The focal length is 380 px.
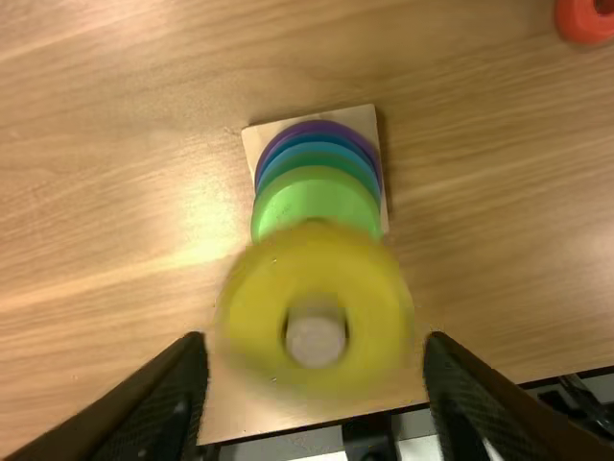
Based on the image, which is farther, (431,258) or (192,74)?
(431,258)

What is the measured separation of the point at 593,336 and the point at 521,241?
0.356ft

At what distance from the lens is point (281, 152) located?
0.627 ft

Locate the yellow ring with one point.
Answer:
[251,303]

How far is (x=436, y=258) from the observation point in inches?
10.98

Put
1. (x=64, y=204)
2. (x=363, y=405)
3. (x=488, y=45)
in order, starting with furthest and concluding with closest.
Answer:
(x=363, y=405) > (x=64, y=204) > (x=488, y=45)

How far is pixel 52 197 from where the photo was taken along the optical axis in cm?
27.0

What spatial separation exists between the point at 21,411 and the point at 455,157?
42.7 cm

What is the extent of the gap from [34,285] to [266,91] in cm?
23.9

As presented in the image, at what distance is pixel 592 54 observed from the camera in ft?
0.759

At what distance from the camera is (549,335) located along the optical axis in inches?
11.74

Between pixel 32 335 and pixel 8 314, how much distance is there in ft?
0.082

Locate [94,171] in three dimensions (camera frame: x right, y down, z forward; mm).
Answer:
(-152, -40, 263)

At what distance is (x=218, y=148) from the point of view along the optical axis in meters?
0.256

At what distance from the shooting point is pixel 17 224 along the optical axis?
10.95 inches

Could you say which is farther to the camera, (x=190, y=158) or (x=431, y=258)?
(x=431, y=258)

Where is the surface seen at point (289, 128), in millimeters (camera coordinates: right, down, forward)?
(-12, -60, 223)

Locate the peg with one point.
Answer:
[316,340]

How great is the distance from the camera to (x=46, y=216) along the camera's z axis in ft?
0.904
